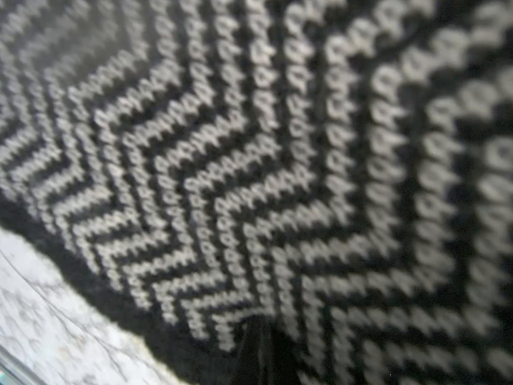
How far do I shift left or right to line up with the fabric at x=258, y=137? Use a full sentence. With respect to the gripper tips, the lateral displacement of the fabric at x=258, y=137 is 2 mm to the left.
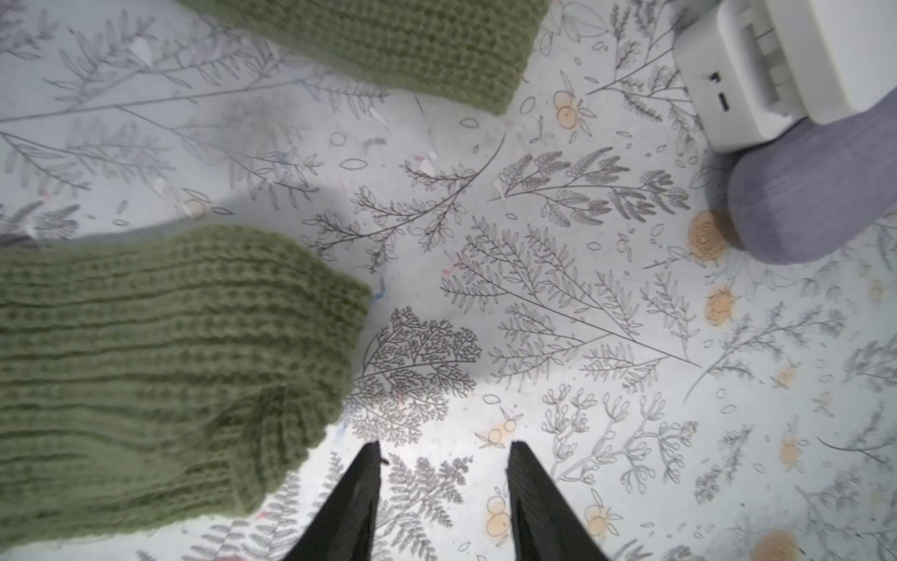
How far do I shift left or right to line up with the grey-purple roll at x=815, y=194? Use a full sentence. With respect to the gripper tips, the lateral displacement of the grey-purple roll at x=815, y=194 is 172 mm to the right.
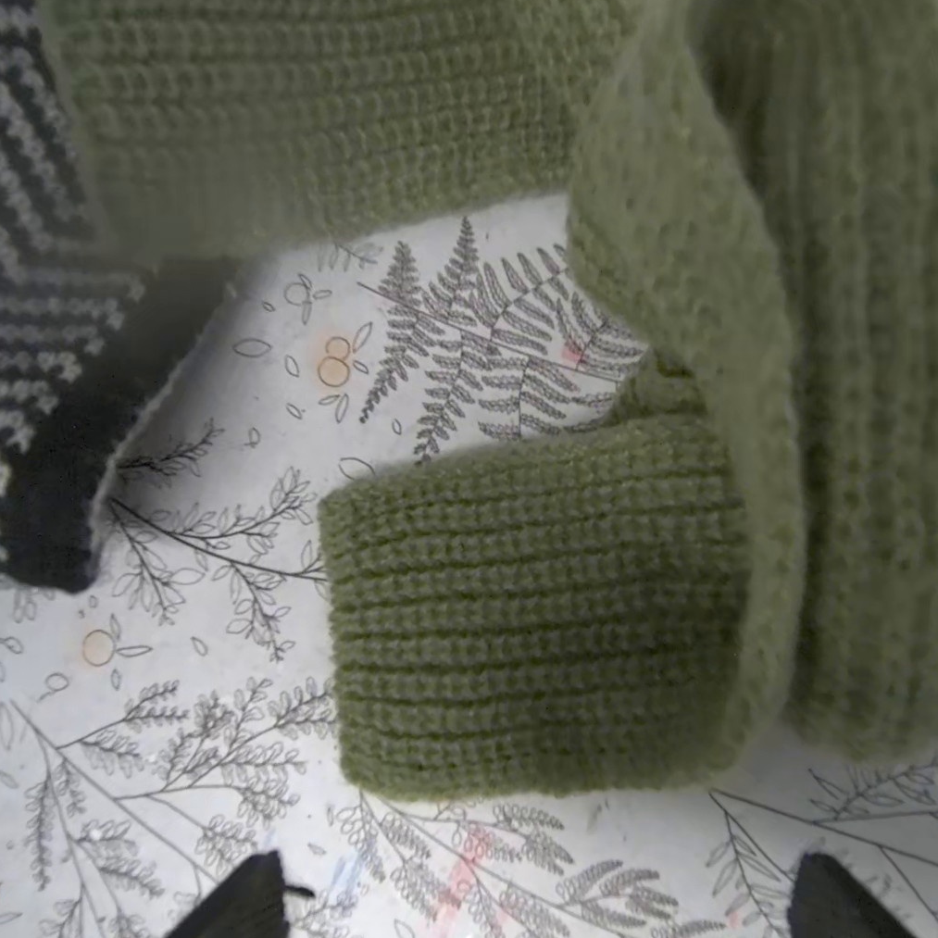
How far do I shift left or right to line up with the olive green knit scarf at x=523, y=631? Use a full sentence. With respect to the gripper tips, the lateral displacement of the olive green knit scarf at x=523, y=631 is 4 mm to the left.
